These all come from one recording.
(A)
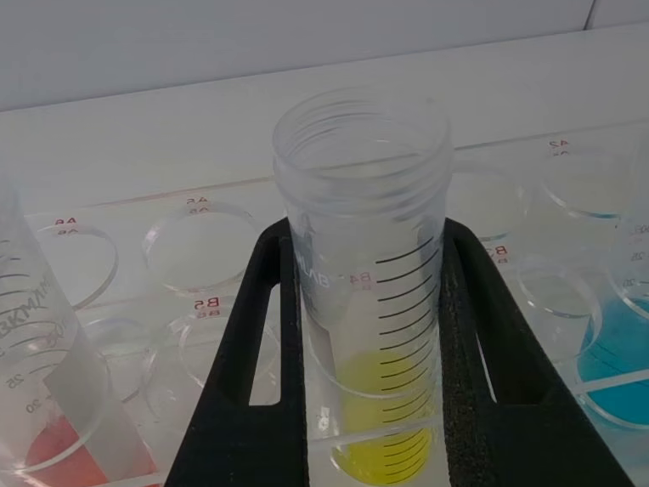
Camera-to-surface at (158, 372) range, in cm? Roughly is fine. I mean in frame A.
20

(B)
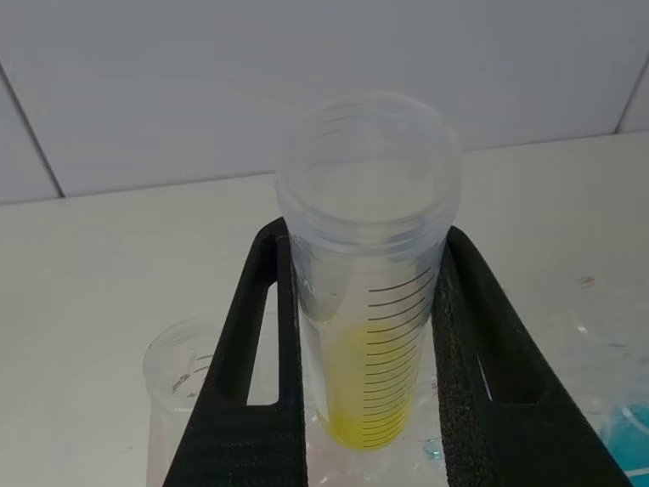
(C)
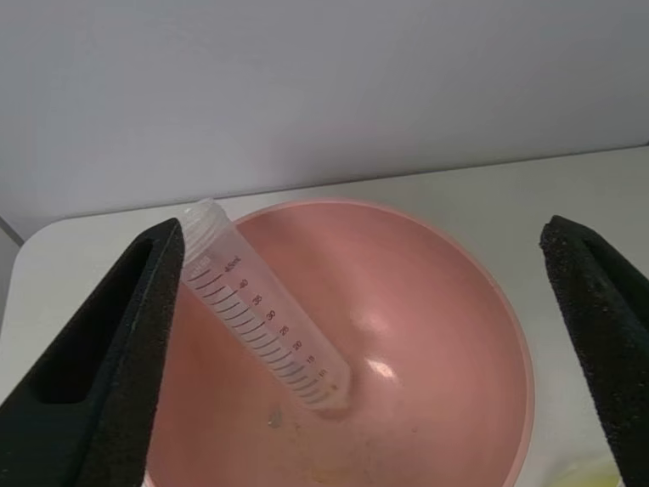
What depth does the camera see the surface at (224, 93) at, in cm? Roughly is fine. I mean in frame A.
31

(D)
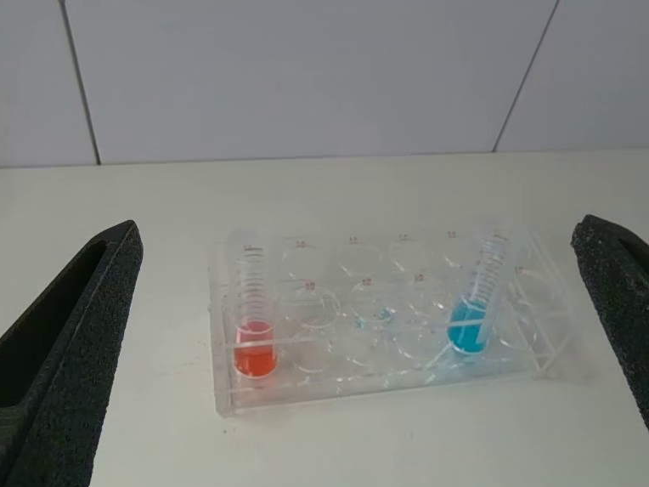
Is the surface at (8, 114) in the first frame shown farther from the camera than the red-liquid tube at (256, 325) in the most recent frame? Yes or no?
No

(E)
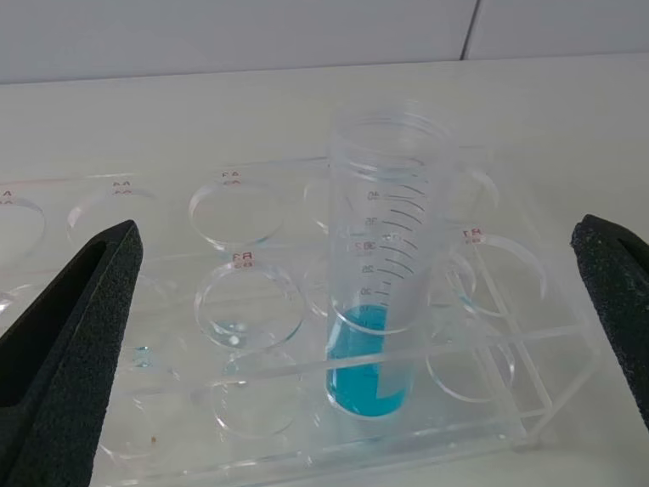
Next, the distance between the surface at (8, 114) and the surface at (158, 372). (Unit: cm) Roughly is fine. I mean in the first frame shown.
20

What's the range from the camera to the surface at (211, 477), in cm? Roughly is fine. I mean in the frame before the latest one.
34

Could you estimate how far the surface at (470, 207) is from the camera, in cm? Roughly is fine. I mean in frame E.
30

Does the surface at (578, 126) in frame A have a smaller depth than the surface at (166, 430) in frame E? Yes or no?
No

